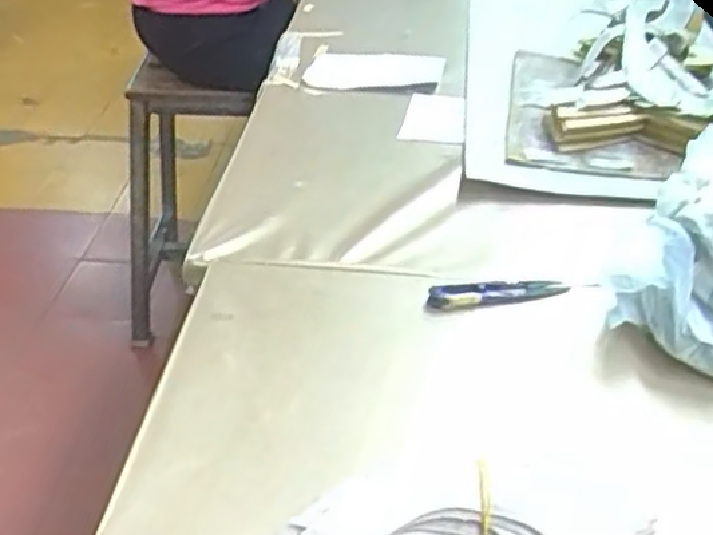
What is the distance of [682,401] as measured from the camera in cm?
52.7

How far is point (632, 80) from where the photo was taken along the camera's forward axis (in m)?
0.808

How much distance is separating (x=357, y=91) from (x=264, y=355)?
1.424ft

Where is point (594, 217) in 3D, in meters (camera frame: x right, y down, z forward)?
(0.190, -0.040, 0.686)

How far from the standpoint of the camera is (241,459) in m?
0.479

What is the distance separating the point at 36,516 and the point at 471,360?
1.022 meters

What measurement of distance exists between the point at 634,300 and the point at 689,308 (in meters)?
0.036

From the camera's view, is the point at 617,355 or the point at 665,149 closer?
the point at 617,355

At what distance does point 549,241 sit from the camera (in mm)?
645

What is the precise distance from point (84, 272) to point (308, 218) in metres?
1.261

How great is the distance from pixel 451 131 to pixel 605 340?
0.324 meters

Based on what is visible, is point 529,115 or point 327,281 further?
point 529,115

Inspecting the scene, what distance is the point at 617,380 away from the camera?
1.787ft

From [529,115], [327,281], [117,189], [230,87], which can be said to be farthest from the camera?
[117,189]

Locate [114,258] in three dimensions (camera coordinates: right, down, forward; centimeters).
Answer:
(-52.3, -1.9, 186.6)

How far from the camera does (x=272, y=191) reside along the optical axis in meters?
0.734

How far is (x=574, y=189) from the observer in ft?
2.425

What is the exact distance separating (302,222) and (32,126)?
1855 mm

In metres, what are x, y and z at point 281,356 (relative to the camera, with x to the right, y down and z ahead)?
(-0.048, 0.057, 0.551)

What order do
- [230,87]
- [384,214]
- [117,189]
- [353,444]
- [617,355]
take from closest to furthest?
1. [353,444]
2. [617,355]
3. [384,214]
4. [230,87]
5. [117,189]

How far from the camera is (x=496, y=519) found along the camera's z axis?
42.1cm

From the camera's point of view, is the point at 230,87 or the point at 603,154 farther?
the point at 230,87

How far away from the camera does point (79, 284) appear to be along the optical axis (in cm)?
182.1
